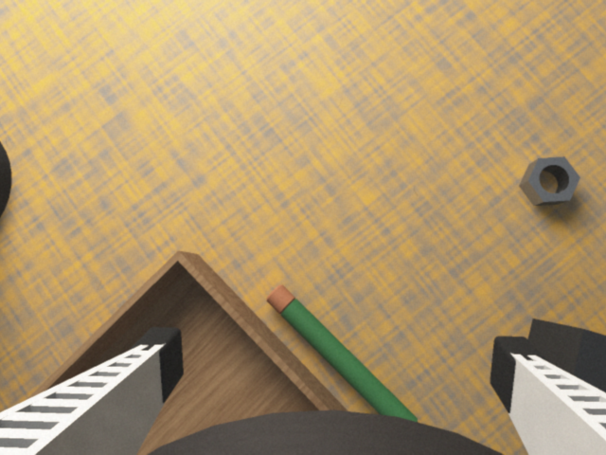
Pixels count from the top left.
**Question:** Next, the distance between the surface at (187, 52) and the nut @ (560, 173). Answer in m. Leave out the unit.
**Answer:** 0.244

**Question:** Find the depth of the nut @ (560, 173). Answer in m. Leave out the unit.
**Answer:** 0.241

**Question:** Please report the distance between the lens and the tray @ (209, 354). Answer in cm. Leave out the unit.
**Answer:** 25.3

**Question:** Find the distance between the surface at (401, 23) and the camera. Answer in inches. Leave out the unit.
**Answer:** 10.6

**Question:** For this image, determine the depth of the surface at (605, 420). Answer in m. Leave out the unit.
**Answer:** 0.076

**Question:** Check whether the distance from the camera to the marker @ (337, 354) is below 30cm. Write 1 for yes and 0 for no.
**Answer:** 1

